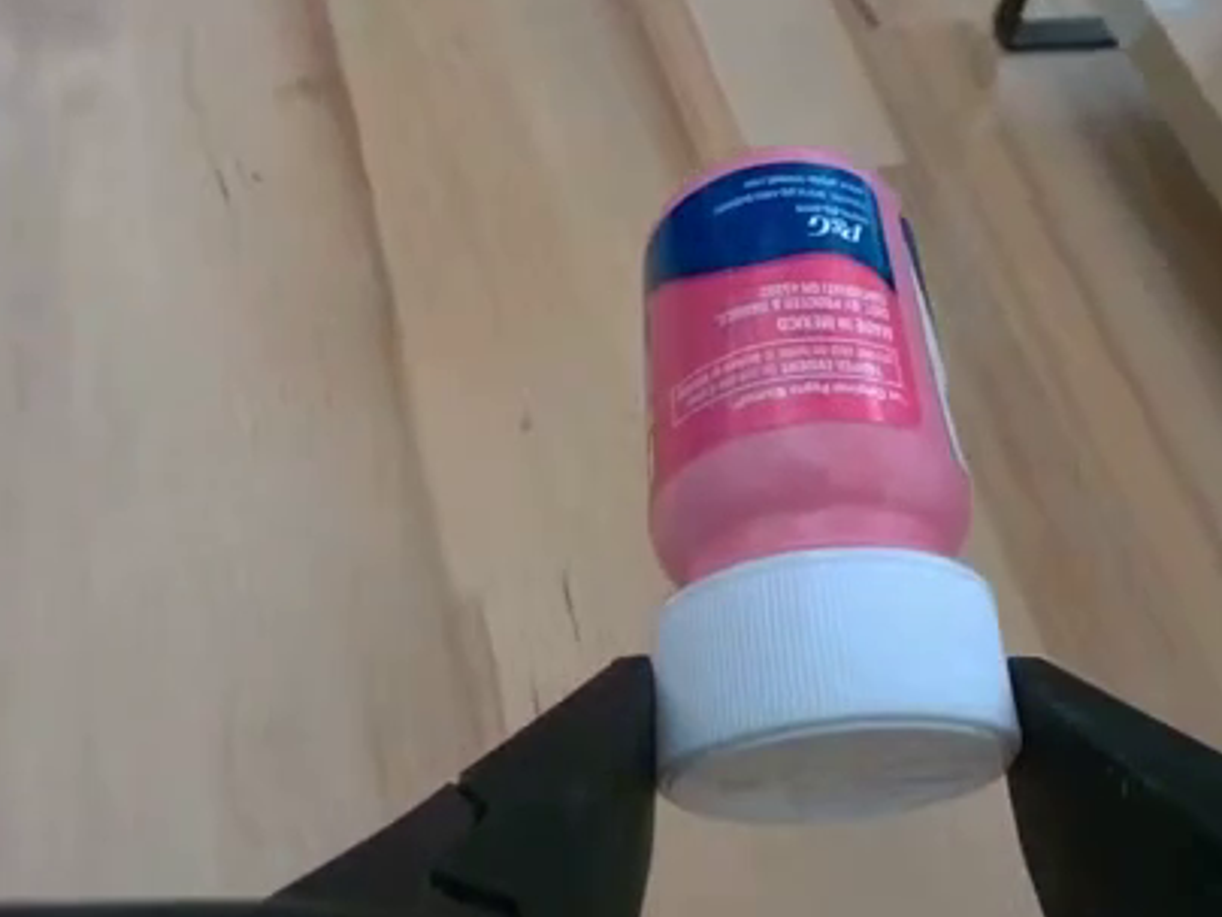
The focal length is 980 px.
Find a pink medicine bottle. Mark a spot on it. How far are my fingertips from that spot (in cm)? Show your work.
Where the fingertips would meet: at (845, 694), depth ≈ 10.9 cm
Pink medicine bottle: at (833, 685), depth ≈ 8.6 cm
Ahead = object depth - fingertip depth = 8.6 - 10.9 = -2.3 cm
Right of the fingertips ≈ -0.3 cm
Down from the fingertips ≈ -0.5 cm
Total distance = sqrt(ahead^2 + right^2 + down^2) = sqrt((-2.3)^2 + (-0.3)^2 + (-0.5)^2) = 2.4 cm
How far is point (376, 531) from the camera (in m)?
0.189
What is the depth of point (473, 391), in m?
0.206
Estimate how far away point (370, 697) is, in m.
0.175
